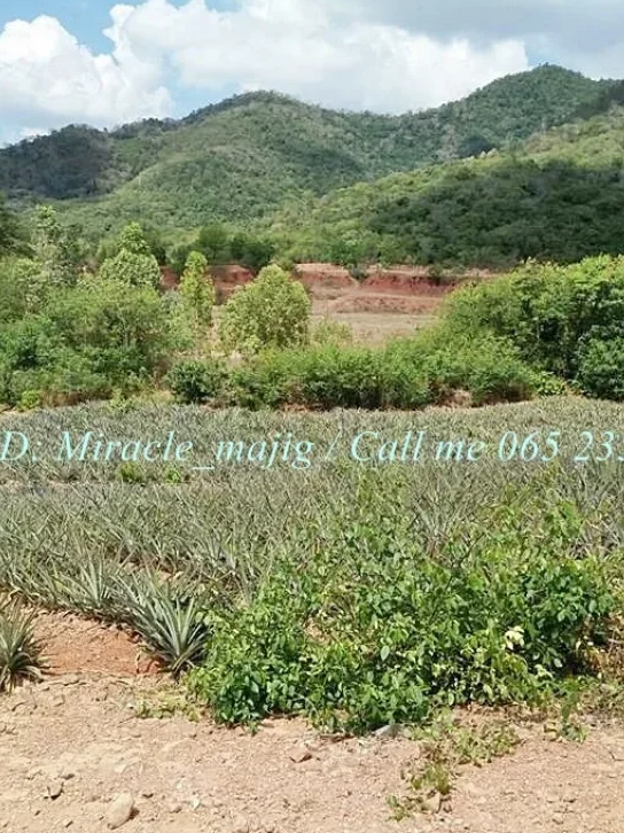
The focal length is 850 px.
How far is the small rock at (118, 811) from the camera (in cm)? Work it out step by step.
Edge pixels: (104, 820), (134, 800)
True size ≈ 13.3 cm
Size in the image = √((134 - 104)² + (820 - 800)²) = 36 px
Distance from the camera = focal length × true size / size in the image = 850 × 13.3 / 36 = 314.0 cm
